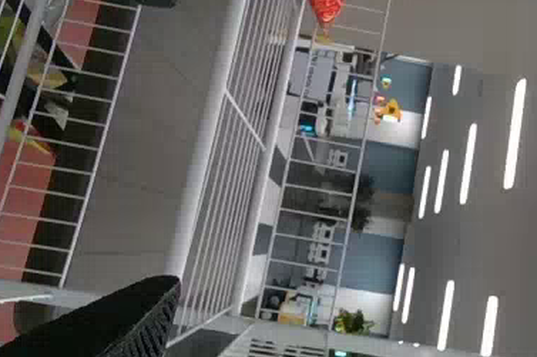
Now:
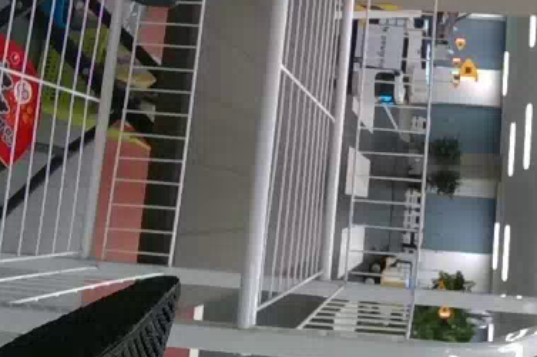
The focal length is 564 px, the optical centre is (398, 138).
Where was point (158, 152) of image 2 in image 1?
[65, 162]
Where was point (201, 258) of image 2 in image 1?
[97, 280]
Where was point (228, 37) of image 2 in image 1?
[159, 49]
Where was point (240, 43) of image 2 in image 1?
[170, 56]
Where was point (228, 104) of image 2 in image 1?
[149, 118]
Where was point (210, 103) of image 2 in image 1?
[130, 115]
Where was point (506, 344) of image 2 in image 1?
out of view
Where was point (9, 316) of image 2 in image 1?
out of view
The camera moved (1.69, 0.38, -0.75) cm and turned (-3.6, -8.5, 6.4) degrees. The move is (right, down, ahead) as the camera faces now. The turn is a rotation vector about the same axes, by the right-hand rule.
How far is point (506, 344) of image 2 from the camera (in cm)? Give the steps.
In image 1: out of view, so can't triangulate
Depth by eye ~ 35.9 cm
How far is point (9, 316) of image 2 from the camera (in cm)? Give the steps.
In image 1: out of view, so can't triangulate
Depth by eye ~ 34.8 cm
